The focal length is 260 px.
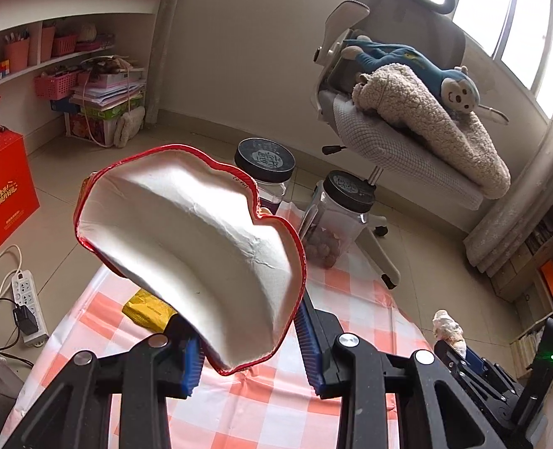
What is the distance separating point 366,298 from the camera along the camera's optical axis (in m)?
0.458

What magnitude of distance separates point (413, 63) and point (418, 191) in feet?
3.231

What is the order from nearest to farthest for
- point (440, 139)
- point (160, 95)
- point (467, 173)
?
point (440, 139), point (467, 173), point (160, 95)

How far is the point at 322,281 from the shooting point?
45.5 cm

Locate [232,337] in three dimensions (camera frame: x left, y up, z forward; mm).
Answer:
(14, -39, 81)

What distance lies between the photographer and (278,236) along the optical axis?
91mm

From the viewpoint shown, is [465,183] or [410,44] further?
[410,44]

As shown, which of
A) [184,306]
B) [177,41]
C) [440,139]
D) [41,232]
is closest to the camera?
[184,306]

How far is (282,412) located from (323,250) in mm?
290

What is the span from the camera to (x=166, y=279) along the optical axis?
0.074m

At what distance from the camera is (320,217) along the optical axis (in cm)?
42.0

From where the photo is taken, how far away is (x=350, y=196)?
15.49 inches

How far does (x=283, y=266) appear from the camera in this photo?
88 millimetres

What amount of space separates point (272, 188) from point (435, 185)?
1.184 feet

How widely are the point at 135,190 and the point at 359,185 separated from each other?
0.415m

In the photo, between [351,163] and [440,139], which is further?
[351,163]

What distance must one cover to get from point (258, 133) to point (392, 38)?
0.807 m

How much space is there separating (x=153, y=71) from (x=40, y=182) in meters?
0.716

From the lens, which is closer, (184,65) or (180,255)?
(180,255)

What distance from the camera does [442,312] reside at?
23.5 cm

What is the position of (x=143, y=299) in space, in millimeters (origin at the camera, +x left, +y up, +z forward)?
(181, -104, 310)

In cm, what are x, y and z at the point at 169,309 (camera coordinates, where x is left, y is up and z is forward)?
(14.4, -11.5, 31.5)

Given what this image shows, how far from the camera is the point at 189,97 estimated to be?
1140mm
